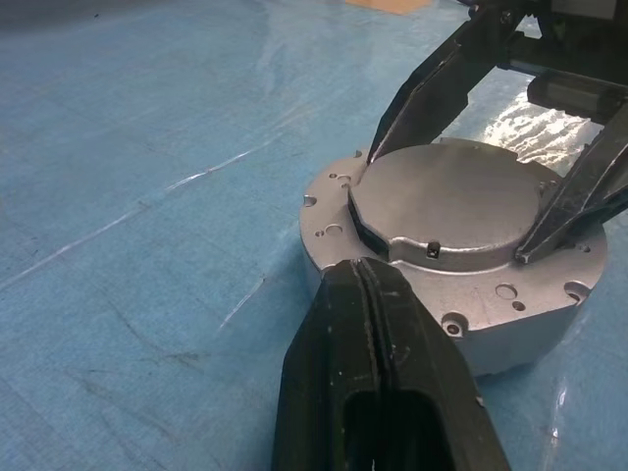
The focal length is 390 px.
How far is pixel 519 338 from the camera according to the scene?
0.099m

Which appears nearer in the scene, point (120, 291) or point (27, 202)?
point (120, 291)

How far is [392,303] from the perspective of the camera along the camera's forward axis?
0.074m

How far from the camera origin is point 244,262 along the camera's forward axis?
0.155 m

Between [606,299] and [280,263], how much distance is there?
13.0 centimetres

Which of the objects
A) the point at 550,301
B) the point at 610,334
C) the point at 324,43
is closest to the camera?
the point at 550,301

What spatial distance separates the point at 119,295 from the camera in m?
0.141

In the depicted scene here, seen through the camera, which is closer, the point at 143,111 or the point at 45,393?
the point at 45,393

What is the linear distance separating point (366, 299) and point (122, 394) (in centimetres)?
8.6

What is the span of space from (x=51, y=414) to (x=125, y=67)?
0.264 meters

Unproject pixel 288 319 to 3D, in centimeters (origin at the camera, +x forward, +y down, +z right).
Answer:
(13.6, 2.8, -0.9)

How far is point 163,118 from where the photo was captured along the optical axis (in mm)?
237

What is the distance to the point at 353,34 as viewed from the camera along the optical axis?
1.209ft

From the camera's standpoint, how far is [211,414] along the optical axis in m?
0.112

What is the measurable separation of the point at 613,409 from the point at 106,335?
6.48 inches

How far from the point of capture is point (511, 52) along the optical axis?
0.144 meters

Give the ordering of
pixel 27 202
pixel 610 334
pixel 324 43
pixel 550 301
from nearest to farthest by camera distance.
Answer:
pixel 550 301 < pixel 610 334 < pixel 27 202 < pixel 324 43

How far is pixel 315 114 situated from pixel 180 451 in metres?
0.202

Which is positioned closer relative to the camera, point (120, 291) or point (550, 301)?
point (550, 301)

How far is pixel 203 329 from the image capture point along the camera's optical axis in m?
0.133

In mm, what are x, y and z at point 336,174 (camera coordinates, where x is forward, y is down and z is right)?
(144, -24, 8)

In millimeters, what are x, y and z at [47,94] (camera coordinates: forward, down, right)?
(252, -97, -178)

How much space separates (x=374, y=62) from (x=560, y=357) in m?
0.268
